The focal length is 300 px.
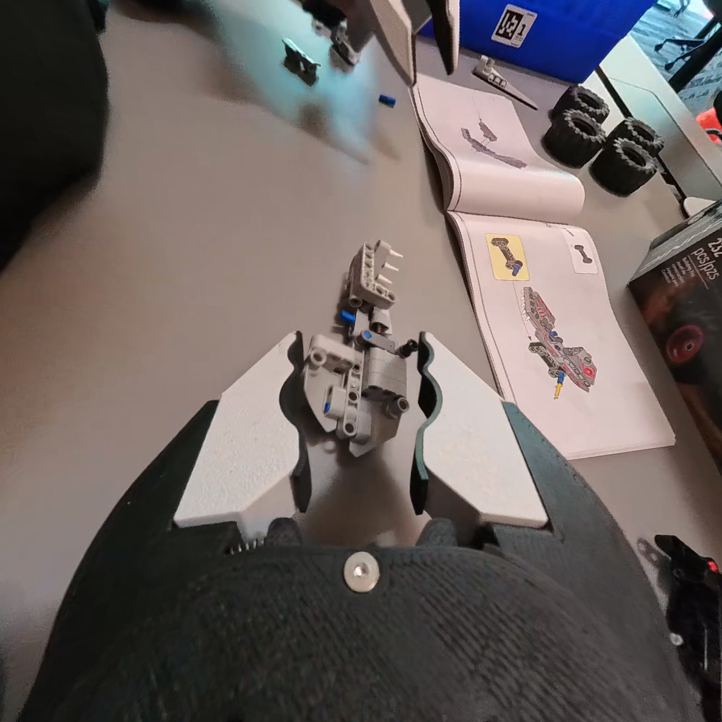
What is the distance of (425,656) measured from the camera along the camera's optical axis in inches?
1.62

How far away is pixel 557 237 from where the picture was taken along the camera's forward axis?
0.248 meters

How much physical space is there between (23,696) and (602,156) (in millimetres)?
533

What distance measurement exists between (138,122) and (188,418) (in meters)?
0.208

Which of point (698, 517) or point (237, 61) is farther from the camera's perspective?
point (237, 61)

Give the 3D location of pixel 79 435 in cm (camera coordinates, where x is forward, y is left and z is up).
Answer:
(13.0, 12.1, -3.2)

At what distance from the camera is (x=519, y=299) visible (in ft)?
0.729

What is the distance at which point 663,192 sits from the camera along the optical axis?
0.348m

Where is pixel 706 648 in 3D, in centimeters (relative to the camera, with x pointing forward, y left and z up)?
(13.3, -15.1, -12.6)

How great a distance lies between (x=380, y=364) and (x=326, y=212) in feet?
0.430

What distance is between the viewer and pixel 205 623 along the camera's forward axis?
0.044 meters

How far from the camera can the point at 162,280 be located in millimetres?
166

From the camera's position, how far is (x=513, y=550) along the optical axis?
0.056 meters

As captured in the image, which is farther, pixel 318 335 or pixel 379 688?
pixel 318 335

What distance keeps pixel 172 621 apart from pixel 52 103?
9.46 inches

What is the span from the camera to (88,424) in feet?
0.433

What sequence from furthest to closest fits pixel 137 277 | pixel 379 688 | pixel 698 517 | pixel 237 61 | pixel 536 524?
pixel 237 61
pixel 698 517
pixel 137 277
pixel 536 524
pixel 379 688

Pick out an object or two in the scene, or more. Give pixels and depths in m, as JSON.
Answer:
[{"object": "grey table", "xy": [195, 273], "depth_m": 0.172}, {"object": "grey lego assembly", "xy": [351, 390], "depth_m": 0.140}]
